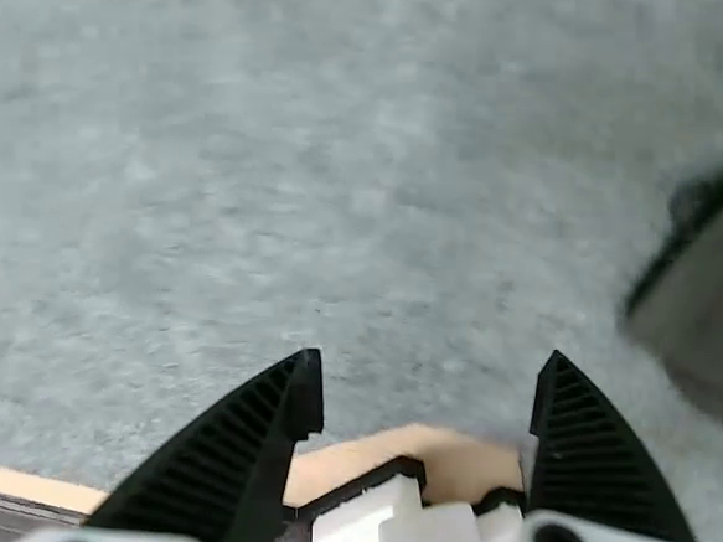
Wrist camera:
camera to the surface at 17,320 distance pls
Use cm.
Approximately 21.0 centimetres
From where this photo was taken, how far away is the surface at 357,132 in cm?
Approximately 18.4 centimetres
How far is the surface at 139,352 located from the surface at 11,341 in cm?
Approximately 4.8 centimetres
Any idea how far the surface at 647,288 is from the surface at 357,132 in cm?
Approximately 12.6 centimetres
